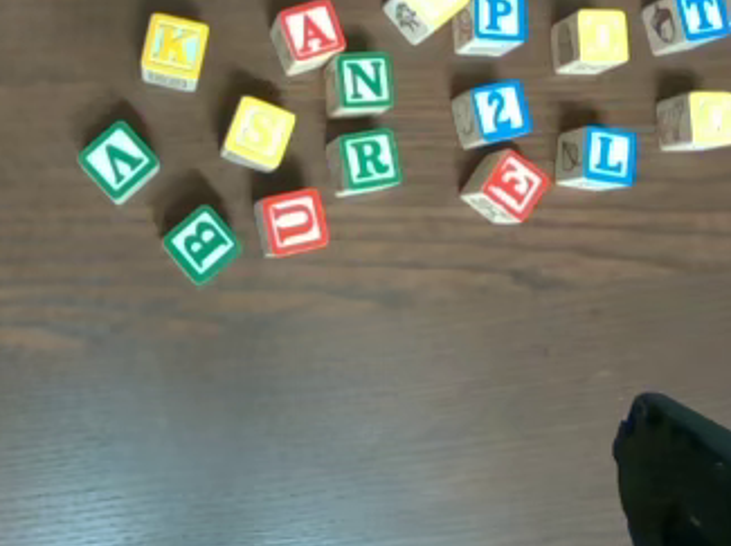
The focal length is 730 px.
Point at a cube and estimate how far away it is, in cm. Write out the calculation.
Position in the image: (262, 129)
Endpoints: (247, 165), (270, 104)
Size in the image = sqrt((270 - 247)**2 + (165 - 104)**2) = 65 px
Actual size ~ 3.4 cm
Distance = focal length * actual size / size in the image = 730 * 3.4 / 65 = 38.2 cm
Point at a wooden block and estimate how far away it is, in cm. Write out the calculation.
Position in the image: (176, 39)
Endpoints: (166, 85), (181, 19)
Size in the image = sqrt((181 - 166)**2 + (85 - 19)**2) = 68 px
Actual size ~ 3.5 cm
Distance = focal length * actual size / size in the image = 730 * 3.5 / 68 = 37.6 cm
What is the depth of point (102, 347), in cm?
38.4
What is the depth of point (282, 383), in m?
0.395
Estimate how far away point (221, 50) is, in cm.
41.0
